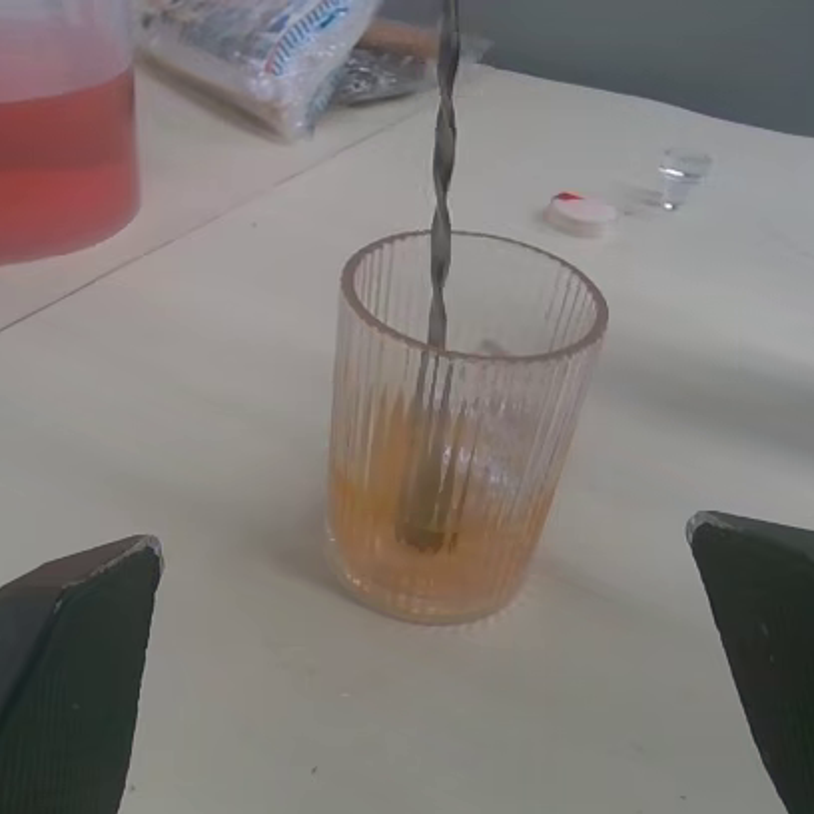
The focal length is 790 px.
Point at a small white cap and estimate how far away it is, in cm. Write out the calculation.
Position in the image: (575, 214)
Opposite edges: (546, 208), (613, 224)
Apparent span = sqrt((613 - 546)^2 + (224 - 208)^2) = 69 px
Actual span ≈ 3.8 cm
Depth = focal length * actual span / apparent span = 790 * 3.8 / 69 = 43.5 cm
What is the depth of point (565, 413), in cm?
19.7
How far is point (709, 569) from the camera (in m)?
0.10
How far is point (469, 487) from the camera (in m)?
0.20
